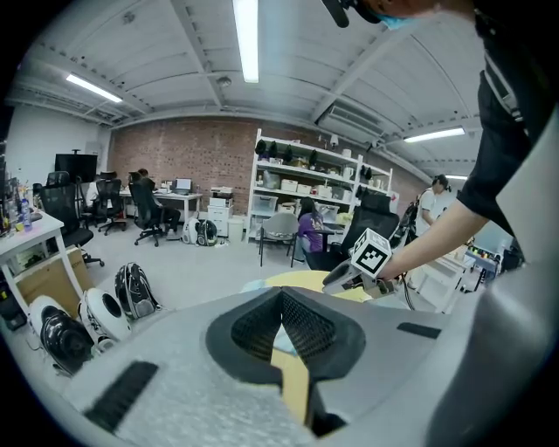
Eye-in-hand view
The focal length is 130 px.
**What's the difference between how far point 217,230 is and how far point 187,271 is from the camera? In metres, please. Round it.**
1.0 m

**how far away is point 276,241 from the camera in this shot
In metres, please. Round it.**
2.7 m

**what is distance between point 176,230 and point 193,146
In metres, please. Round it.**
1.9 m

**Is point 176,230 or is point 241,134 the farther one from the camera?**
point 241,134

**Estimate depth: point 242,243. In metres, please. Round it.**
2.4 m

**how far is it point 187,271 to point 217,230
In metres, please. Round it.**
1.1 m

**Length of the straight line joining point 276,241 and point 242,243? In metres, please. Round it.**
0.7 m

